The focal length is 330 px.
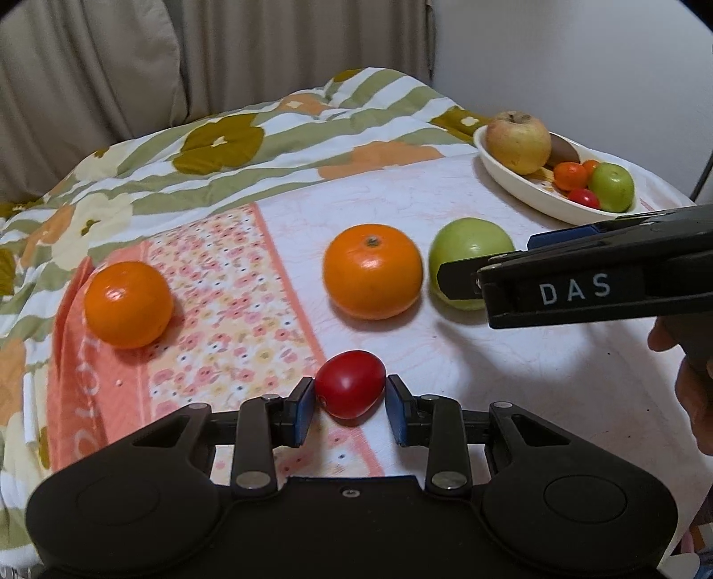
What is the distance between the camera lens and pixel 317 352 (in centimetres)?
18.8

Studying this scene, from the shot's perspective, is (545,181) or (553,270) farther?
(545,181)

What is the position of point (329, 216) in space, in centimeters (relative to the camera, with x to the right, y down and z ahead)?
(-1.8, -7.7, 26.8)

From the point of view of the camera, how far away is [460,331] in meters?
0.193

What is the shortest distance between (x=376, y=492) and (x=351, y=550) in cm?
1.7

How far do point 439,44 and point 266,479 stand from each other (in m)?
1.583

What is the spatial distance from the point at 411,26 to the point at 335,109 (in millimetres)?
623

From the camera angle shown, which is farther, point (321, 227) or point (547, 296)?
point (321, 227)

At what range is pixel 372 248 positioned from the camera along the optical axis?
177mm

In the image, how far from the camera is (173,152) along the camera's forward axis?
0.798 m

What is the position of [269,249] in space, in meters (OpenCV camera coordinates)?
(-0.062, -0.046, 0.245)

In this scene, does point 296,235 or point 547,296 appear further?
point 296,235

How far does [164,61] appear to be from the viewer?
693mm

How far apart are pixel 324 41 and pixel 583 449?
1449mm

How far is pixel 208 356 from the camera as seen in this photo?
0.187 m

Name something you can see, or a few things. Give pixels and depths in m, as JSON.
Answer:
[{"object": "small red tomato", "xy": [351, 384], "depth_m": 0.142}]

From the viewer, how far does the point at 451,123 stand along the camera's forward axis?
83.0 centimetres

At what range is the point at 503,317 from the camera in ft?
0.326
